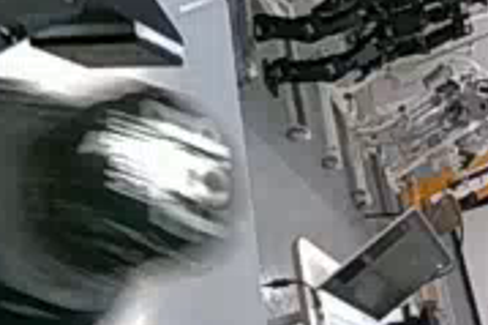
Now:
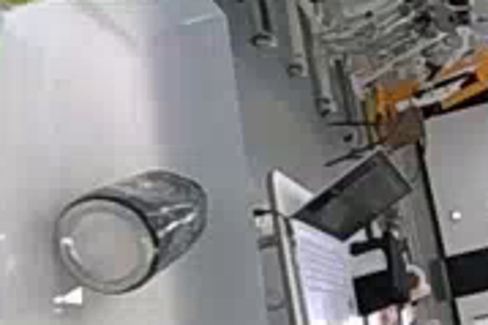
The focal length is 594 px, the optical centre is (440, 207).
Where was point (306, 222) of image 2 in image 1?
[336, 296]
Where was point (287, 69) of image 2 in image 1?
[322, 162]
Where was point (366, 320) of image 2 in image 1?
out of view
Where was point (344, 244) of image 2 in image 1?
[379, 324]
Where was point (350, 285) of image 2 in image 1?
out of view
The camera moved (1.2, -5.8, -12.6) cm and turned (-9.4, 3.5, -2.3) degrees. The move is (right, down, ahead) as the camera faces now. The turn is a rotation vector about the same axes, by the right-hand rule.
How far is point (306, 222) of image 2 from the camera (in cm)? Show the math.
Match in image 1: (336, 296)
Lens distortion: small
Corrected for the turn = (336, 296) rotated by (9.4, -3.5, 2.3) degrees = (298, 193)
Shift in y = 193 - 222 = -29 px
Pixels from centre = 193 - 207 = -14 px
Depth = (focal length * move down - pixels from centre * move ahead) / shift = (594 * (-5.8) - (-14) * (-12.6)) / (-29) = (-3445.2 - 176.4) / (-29) = -3621.6 / (-29) = 124.9 cm
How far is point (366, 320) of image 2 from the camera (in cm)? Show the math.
Match in image 1: out of view, so can't triangulate
Depth by eye ~ 154.3 cm
